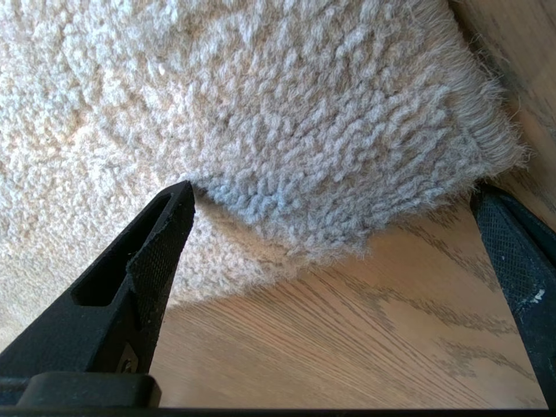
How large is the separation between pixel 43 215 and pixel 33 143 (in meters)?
0.047

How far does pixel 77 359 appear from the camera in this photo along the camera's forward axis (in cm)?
6.7

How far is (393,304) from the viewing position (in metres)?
0.193

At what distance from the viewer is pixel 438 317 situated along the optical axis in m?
0.193

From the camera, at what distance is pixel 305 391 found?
1.082ft

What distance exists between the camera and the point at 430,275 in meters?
0.168

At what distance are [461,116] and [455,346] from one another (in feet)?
0.537

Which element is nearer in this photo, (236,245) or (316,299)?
(236,245)

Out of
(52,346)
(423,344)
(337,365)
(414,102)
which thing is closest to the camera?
(52,346)

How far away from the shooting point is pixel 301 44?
0.096 meters

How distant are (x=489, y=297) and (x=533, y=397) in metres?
0.141

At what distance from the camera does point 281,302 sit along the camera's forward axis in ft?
0.705

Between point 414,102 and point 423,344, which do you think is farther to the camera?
point 423,344

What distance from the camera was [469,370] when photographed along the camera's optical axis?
0.235 metres

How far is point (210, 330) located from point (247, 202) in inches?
6.62

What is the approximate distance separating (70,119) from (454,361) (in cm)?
24.2

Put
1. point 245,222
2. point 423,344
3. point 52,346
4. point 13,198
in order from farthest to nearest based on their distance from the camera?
point 423,344
point 13,198
point 245,222
point 52,346

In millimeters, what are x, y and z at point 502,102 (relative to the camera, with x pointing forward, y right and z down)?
(102, 63, -30)

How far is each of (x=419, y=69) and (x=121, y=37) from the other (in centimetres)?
8.0

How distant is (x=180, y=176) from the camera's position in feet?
0.424

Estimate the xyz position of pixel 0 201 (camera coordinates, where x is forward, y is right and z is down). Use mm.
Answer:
(178, -126, -3)

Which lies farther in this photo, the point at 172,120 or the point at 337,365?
the point at 337,365

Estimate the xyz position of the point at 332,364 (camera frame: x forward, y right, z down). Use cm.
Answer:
(27.2, 4.0, 11.5)
